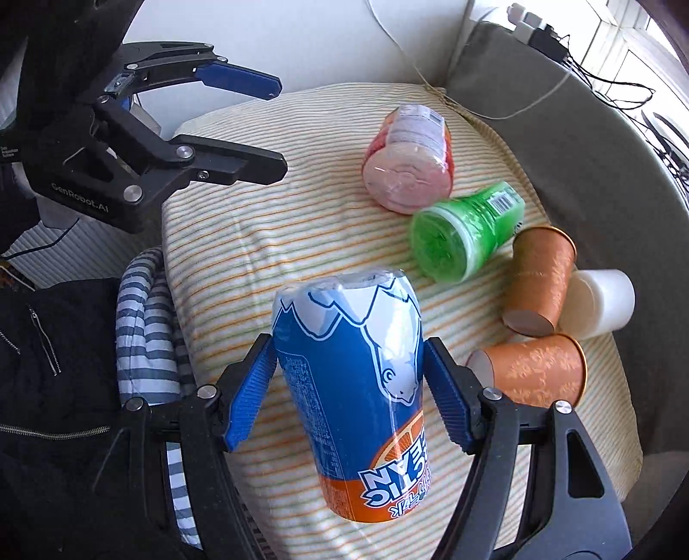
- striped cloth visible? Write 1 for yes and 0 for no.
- 1
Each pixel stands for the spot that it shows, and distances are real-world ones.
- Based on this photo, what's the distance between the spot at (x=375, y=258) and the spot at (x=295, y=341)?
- 5.5 inches
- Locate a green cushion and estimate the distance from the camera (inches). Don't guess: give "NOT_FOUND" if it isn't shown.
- NOT_FOUND
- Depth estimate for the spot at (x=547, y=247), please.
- 7.0 inches
